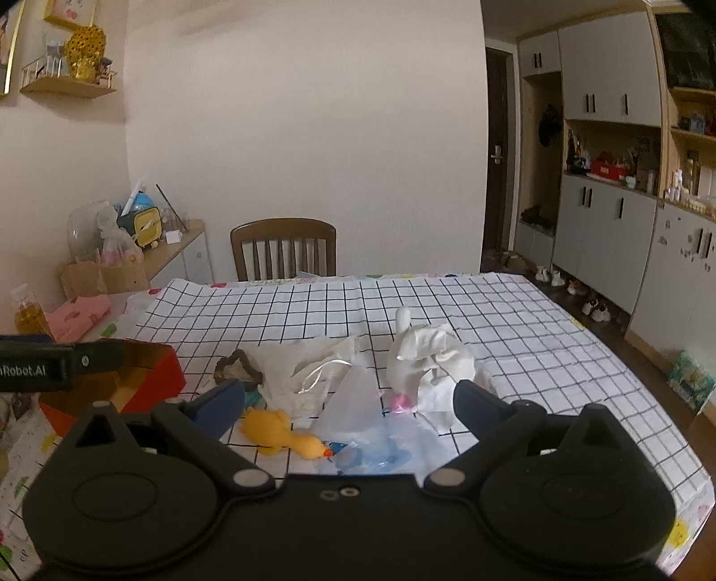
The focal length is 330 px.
> How far is point (x=283, y=32) from where the picture was taken? Give it in m.
1.04 m
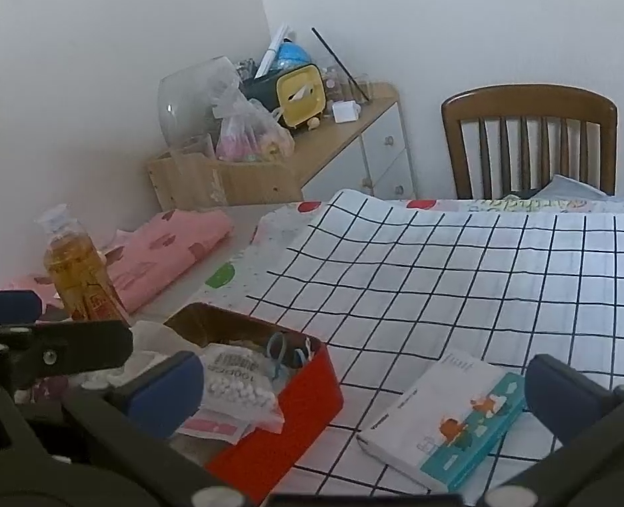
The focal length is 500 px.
> How far is point (x=586, y=355) from where the picture was taken? Give it in m.
0.38 m
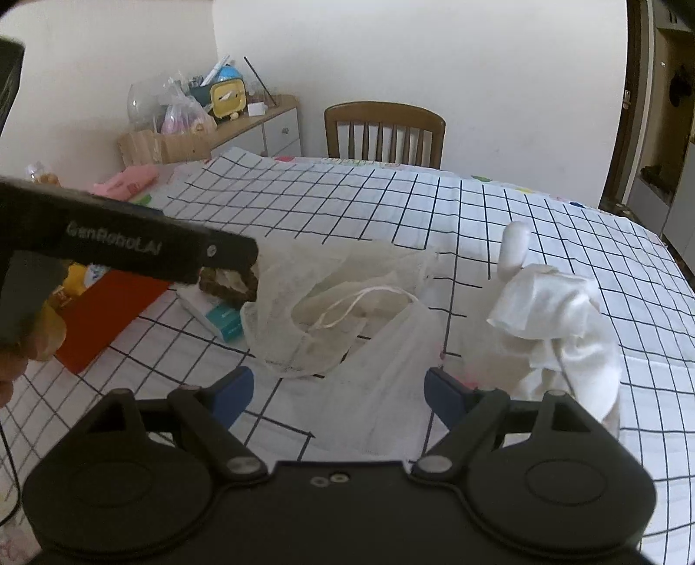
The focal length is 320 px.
> How far is point (x=139, y=320) from where the picture was taken? Give it in m.
0.30 m
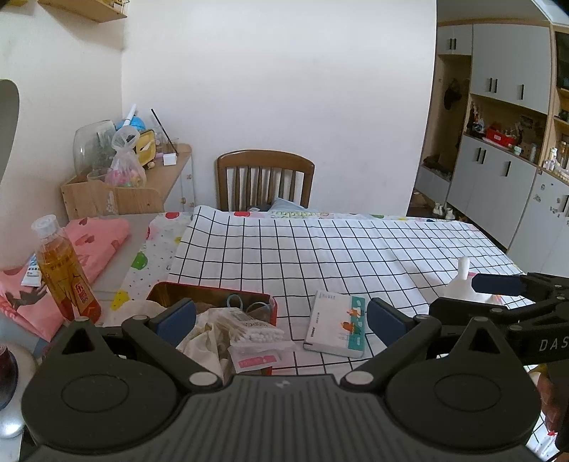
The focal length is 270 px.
> How far is point (x=280, y=155) from where the picture was taken? Give it in m.
1.20 m
